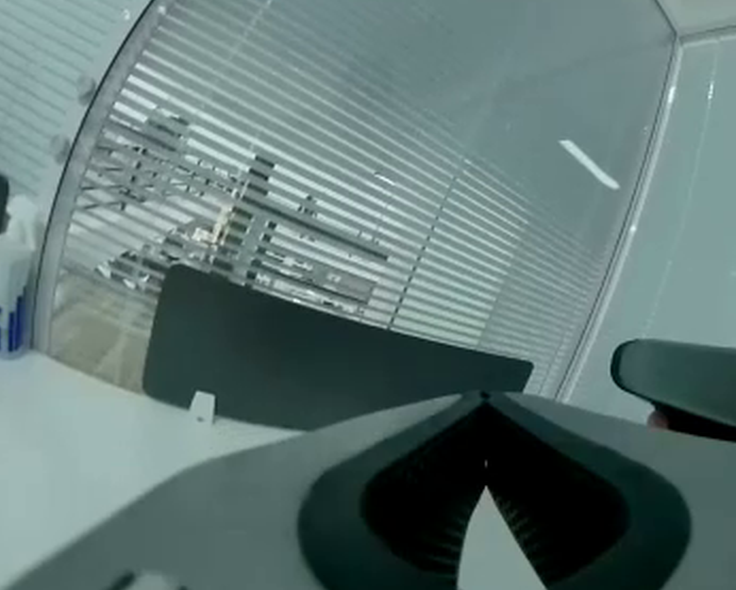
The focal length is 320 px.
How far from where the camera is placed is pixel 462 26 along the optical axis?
50.2cm

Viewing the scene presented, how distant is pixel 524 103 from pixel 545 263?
0.413 m

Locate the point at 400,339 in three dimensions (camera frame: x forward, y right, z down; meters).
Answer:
(0.634, 0.061, 0.087)

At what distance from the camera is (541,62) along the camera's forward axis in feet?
1.831

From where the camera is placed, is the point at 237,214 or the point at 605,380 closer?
the point at 237,214

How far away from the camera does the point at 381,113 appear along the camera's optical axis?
1.758 ft

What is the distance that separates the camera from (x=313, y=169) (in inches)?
21.39

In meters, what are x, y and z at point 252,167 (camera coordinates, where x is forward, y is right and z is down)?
(0.519, -0.198, -0.199)

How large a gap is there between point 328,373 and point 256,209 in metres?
0.309

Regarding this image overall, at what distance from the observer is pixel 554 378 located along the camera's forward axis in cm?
87.2

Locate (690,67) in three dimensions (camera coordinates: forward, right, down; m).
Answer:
(0.576, 1.118, -0.828)

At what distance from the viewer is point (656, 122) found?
697 millimetres

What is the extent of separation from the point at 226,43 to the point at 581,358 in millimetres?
1176

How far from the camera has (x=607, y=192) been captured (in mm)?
730

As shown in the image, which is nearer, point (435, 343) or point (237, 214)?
point (237, 214)

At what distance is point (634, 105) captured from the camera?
0.661 metres

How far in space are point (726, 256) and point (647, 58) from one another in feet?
2.494

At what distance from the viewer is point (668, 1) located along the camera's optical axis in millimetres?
528

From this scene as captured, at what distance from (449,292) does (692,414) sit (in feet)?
1.987

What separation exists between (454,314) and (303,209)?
0.384 meters
